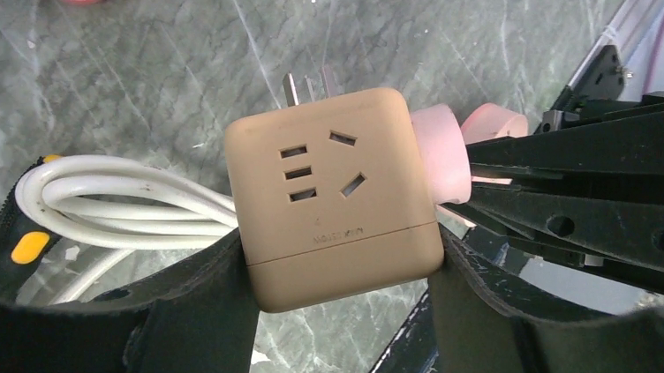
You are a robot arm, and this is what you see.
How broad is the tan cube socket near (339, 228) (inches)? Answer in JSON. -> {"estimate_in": 2.1}
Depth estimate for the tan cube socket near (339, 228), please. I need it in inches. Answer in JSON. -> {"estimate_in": 4.2}
